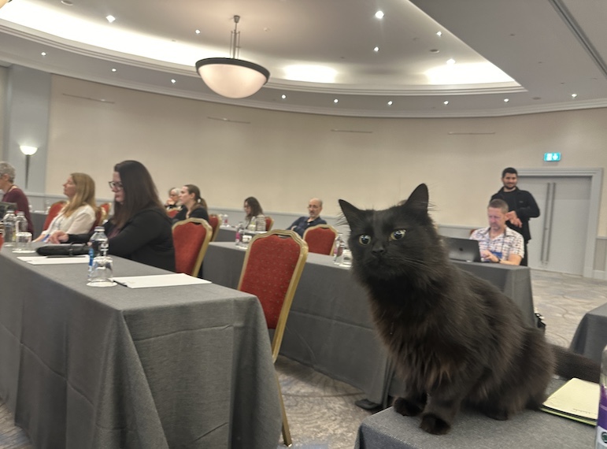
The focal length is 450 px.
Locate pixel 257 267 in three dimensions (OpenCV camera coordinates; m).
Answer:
(-0.23, 0.21, 2.26)

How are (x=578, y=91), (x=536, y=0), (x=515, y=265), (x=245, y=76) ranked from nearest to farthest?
(x=515, y=265)
(x=536, y=0)
(x=245, y=76)
(x=578, y=91)

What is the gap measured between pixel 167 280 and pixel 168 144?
879 cm

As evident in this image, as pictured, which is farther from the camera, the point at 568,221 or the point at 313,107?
the point at 313,107

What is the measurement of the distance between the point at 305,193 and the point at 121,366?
9.82 meters

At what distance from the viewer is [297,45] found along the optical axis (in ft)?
26.0

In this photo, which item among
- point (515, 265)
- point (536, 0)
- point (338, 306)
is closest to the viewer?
point (338, 306)

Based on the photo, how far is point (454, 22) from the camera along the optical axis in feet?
18.2

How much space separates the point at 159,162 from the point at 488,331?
9819 mm

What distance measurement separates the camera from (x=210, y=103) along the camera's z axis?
10281 millimetres

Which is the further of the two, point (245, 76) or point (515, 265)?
point (245, 76)

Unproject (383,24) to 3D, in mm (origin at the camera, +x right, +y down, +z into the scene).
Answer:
(1178, -2956, 6668)

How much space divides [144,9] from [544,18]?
220 inches

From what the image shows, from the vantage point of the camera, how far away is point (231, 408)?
1533 mm

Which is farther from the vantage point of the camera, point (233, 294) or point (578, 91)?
point (578, 91)

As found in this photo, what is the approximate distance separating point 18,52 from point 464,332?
9.40m

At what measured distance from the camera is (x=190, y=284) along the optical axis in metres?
1.65

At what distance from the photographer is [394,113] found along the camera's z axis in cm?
1034

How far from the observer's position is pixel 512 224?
4.75m

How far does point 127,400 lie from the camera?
122 cm

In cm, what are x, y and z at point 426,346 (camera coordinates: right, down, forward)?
(20, 20, 73)

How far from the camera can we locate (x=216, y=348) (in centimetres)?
144

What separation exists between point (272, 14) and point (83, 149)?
4.86 metres
